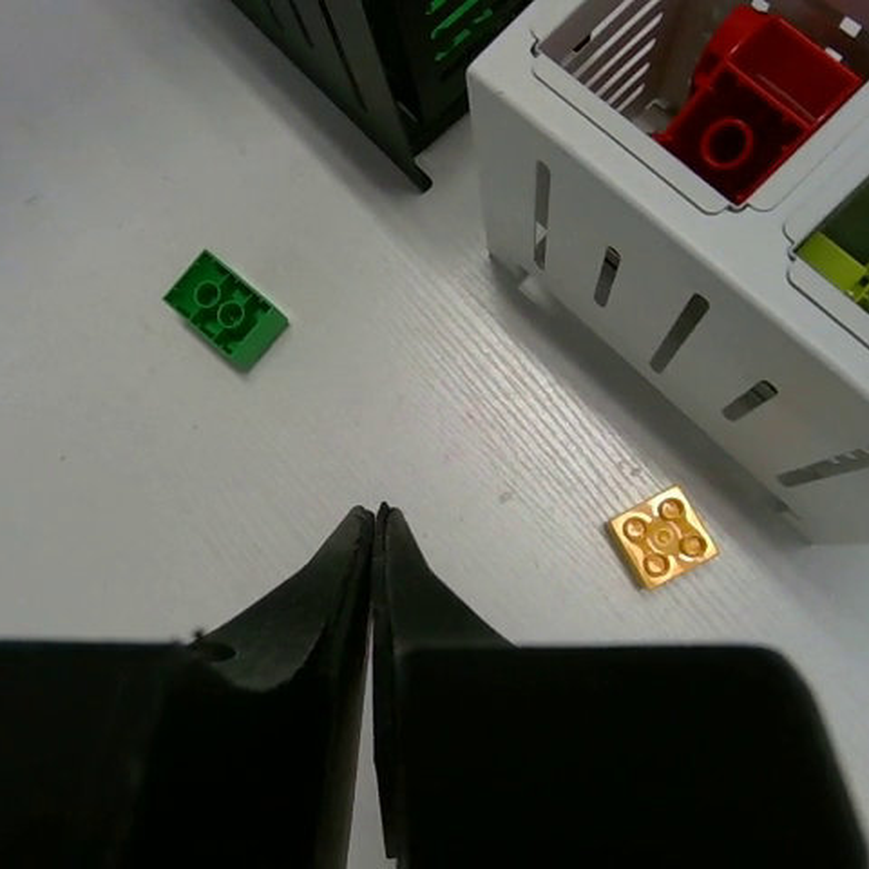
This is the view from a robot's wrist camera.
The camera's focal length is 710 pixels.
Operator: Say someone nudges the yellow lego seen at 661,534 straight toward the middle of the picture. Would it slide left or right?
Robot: left
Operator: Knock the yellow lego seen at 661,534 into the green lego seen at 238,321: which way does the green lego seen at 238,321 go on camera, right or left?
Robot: left
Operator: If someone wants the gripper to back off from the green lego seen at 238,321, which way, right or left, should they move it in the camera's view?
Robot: right
